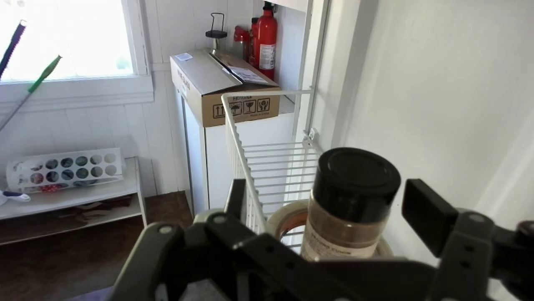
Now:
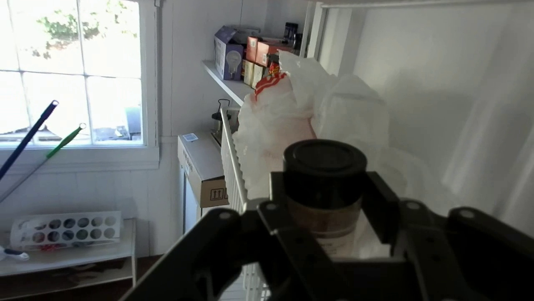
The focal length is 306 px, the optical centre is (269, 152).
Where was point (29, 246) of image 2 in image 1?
[29, 187]
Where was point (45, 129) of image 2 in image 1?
[19, 58]
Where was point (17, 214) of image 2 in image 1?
[10, 157]
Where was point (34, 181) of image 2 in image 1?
[20, 120]
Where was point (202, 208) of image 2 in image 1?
[206, 128]
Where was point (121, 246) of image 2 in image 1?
[125, 184]
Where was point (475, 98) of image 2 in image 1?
out of view
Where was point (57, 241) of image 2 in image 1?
[57, 181]
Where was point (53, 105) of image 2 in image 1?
[22, 26]
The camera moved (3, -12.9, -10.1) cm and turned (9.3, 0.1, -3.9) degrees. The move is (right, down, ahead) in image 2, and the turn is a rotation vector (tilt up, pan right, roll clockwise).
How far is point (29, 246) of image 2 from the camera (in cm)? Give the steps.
Match in image 1: (29, 187)
Lens distortion: small
Corrected for the turn = (29, 187) rotated by (-9.3, -0.1, 3.9) degrees = (18, 222)
Disparity in y = 222 - 246 = -24 px
Pixels from centre = 222 - 152 = 70 px
Depth = (focal length * move down - pixels from centre * move ahead) / disparity = (306 * (-12.9) - 70 * (-10.1)) / (-24) = (-3947.4 - (-707)) / (-24) = -3240.4 / (-24) = 135.0 cm
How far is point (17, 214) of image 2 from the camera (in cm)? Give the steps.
Match in image 1: (10, 157)
Lens distortion: small
Corrected for the turn = (10, 157) rotated by (-9.3, -0.1, 3.9) degrees = (5, 189)
Disparity in y = 189 - 214 = -25 px
Pixels from centre = 189 - 152 = 37 px
Depth = (focal length * move down - pixels from centre * move ahead) / disparity = (306 * (-12.9) - 37 * (-10.1)) / (-25) = (-3947.4 - (-373.7)) / (-25) = -3573.7 / (-25) = 142.9 cm
